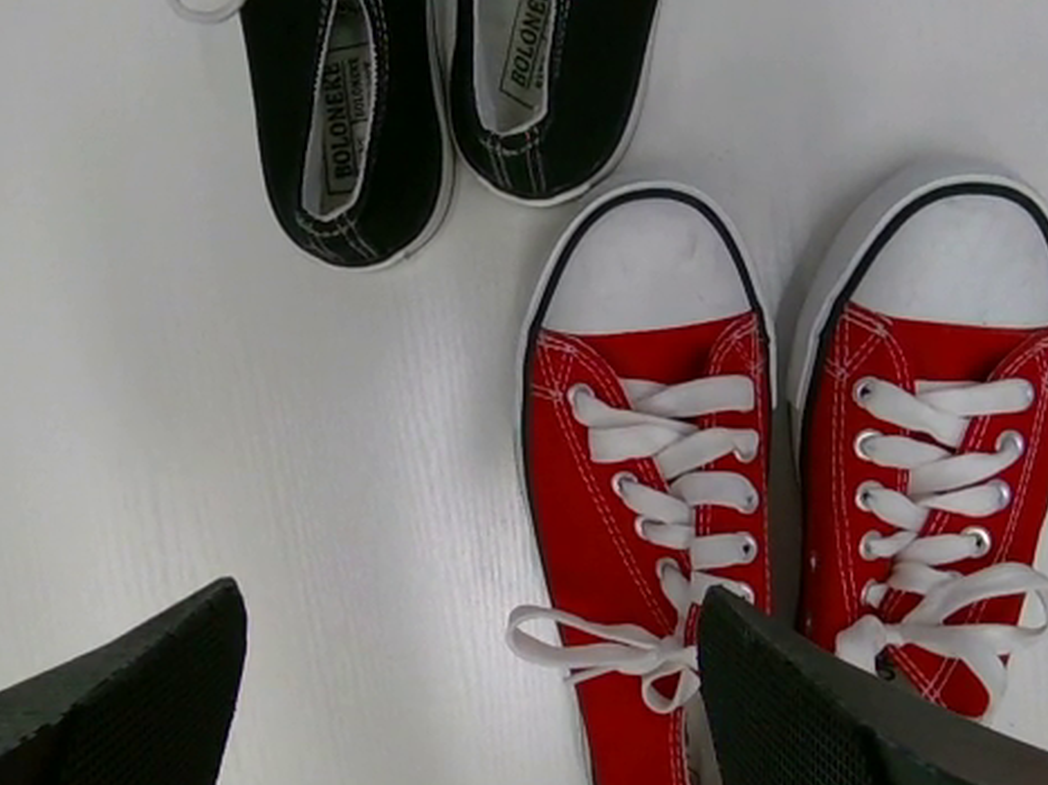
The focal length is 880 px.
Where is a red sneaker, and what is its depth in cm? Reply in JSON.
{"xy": [647, 400], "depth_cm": 28.0}
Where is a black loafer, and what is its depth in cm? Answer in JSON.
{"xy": [342, 54], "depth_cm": 26.2}
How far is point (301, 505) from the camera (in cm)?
34.4
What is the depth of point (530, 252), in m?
0.318
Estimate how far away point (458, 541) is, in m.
0.340
